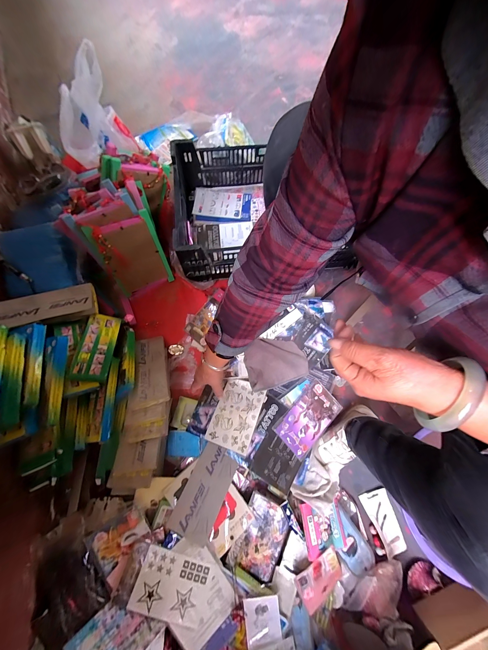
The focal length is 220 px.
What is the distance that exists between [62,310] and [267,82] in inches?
55.27

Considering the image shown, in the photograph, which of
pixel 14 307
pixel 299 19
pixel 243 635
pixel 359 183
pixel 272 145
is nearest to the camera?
pixel 359 183

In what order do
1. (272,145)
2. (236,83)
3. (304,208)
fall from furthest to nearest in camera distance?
(236,83) > (272,145) > (304,208)

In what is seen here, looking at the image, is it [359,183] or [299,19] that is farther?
[299,19]

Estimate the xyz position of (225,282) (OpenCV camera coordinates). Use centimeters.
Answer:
(-6.1, -13.6, 71.4)

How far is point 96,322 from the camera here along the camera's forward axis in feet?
1.862

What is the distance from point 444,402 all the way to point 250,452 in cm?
41.9

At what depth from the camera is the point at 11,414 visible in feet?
1.331

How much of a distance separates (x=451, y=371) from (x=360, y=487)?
53.8 centimetres

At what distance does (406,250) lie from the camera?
191mm

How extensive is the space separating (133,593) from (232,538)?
19.8 cm

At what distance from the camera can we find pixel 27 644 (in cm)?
37.0

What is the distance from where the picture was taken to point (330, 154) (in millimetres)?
166

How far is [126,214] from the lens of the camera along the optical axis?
0.557 m

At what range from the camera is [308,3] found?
1377 mm

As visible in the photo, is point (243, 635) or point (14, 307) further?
point (14, 307)

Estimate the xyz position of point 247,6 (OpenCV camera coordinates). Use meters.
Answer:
(0.020, -1.835, 1.287)

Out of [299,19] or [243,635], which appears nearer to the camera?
[243,635]

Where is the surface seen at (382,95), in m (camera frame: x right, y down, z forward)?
(0.077, -0.127, 0.124)

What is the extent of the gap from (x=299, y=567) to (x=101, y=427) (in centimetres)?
50.4

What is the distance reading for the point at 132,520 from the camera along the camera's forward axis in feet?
1.502

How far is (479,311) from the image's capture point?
0.181 meters

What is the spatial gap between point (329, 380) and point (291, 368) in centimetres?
11.1
